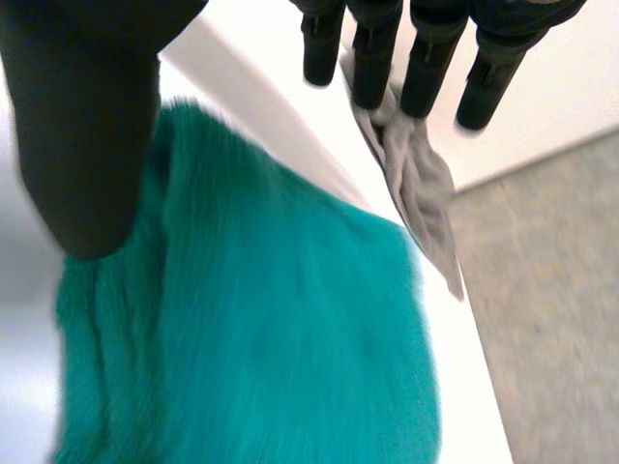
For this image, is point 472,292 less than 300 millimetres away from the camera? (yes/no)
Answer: No.
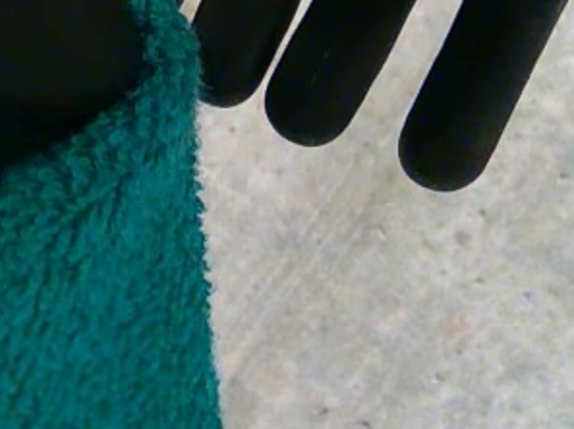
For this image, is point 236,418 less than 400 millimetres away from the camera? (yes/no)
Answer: No.
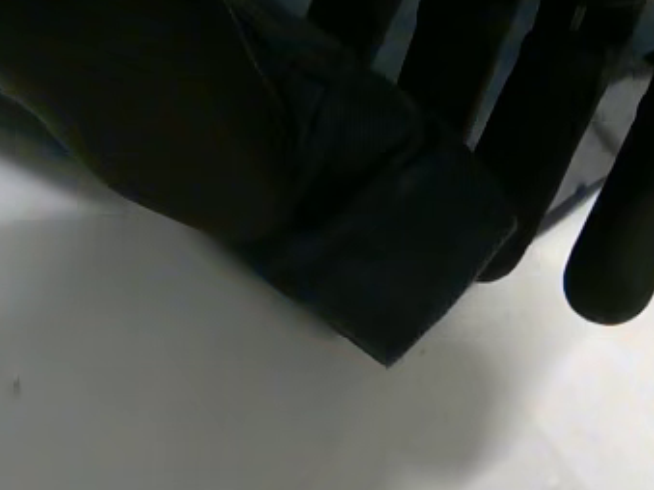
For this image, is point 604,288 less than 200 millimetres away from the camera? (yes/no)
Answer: Yes.
